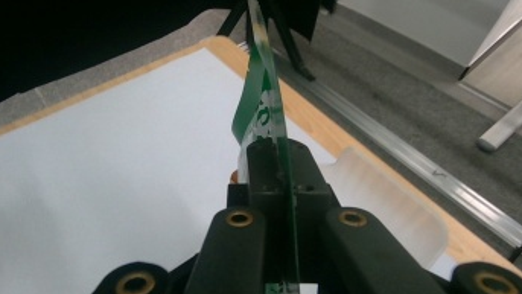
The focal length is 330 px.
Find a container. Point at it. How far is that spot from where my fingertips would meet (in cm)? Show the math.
Where the fingertips would meet: pixel (272, 165), depth ≈ 11.2 cm
Container: pixel (387, 198), depth ≈ 33.6 cm
Forward = object depth - fingertip depth = 33.6 - 11.2 = 22.4 cm
Right of the fingertips ≈ 13.5 cm
Down from the fingertips ≈ 4.7 cm
Total distance = √(forward² + right² + down²) = √(22.4² + 13.5² + 4.7²) = 26.6 cm
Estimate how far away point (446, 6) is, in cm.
144.3
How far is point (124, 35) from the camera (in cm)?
130.3
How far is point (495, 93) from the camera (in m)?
1.51
